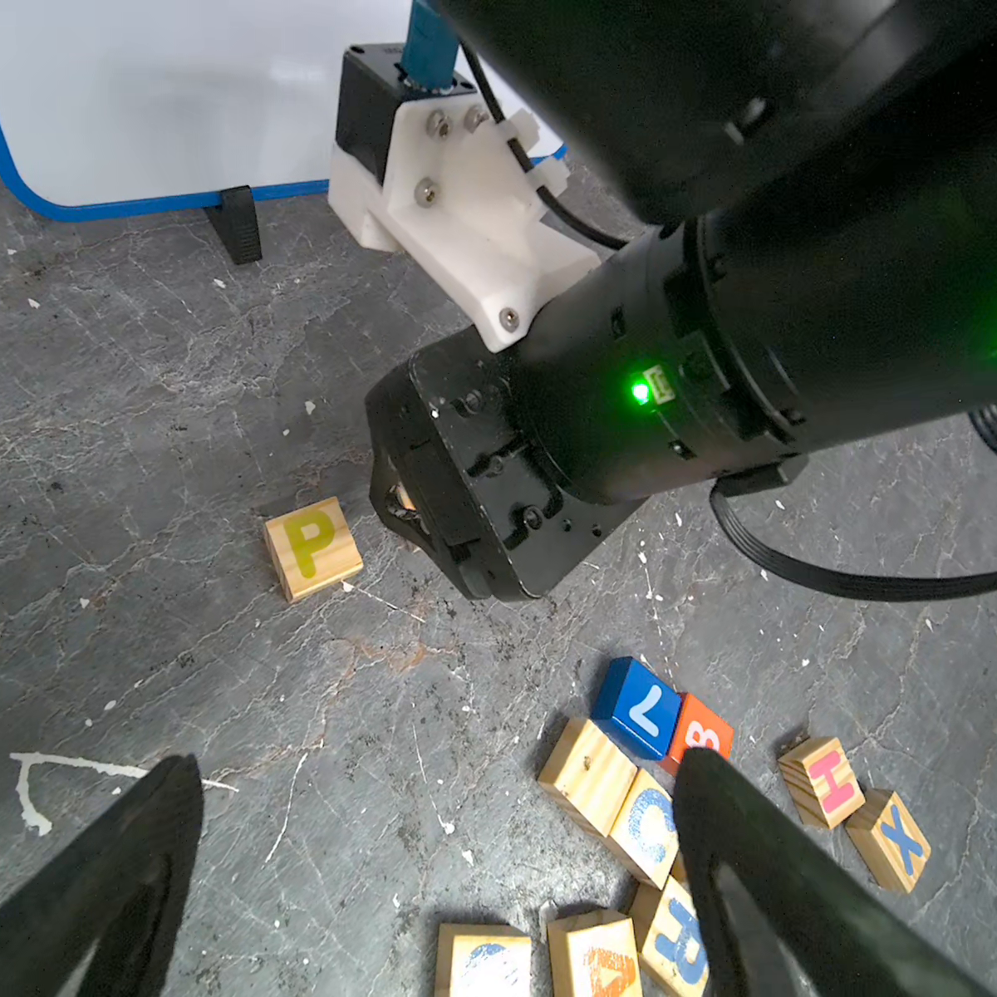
Question: What depth does the camera see the wooden block at (316, 558) at?
Answer: about 8.5 inches

Question: I'm about to grab the wooden block at (316, 558). How wide is it?
Answer: about 1.2 inches

